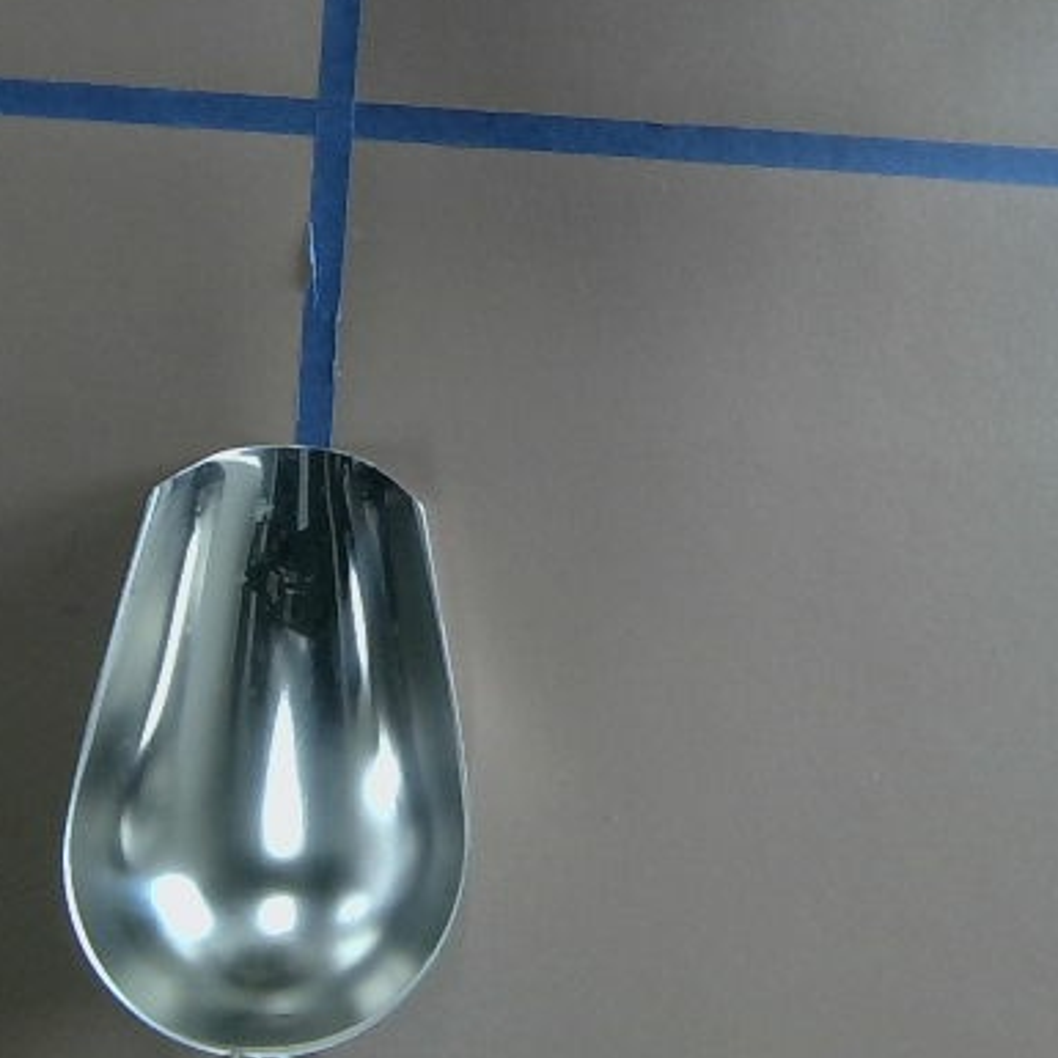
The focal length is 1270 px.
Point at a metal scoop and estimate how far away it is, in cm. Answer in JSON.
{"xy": [265, 820], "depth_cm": 32.0}
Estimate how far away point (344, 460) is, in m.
0.338
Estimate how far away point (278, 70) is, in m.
0.341
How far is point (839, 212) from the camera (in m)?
0.344
